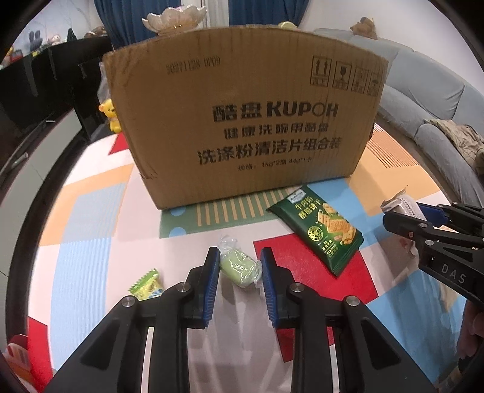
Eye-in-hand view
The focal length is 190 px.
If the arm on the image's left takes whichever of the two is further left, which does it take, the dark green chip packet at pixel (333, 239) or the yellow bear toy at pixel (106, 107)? the yellow bear toy
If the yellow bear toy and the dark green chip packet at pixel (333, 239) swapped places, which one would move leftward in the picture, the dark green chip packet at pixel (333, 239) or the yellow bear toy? the dark green chip packet
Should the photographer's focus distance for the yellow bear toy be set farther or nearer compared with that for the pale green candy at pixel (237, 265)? farther
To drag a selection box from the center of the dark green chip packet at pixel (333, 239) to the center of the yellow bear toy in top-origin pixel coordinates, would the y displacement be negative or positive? negative
